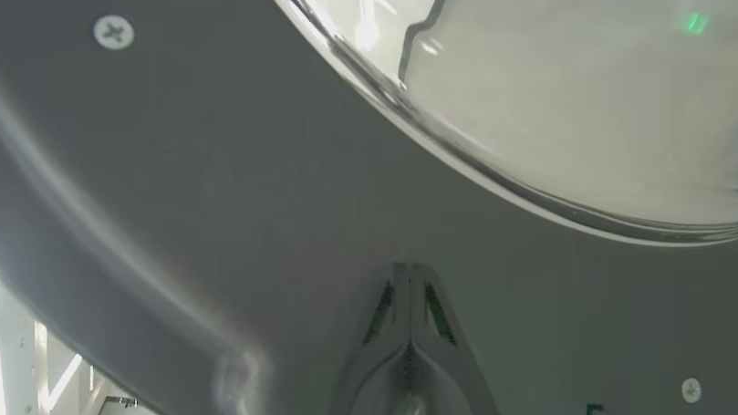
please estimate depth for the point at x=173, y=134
9.7cm.
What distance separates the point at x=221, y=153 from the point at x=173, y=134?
1.0cm.
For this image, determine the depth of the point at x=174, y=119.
9.7cm.
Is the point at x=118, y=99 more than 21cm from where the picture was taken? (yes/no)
No.
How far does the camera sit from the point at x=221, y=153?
9.9cm.
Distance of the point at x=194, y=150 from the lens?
9.8cm.
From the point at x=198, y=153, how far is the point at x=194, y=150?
0.1cm.
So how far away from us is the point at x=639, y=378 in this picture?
11.7cm.
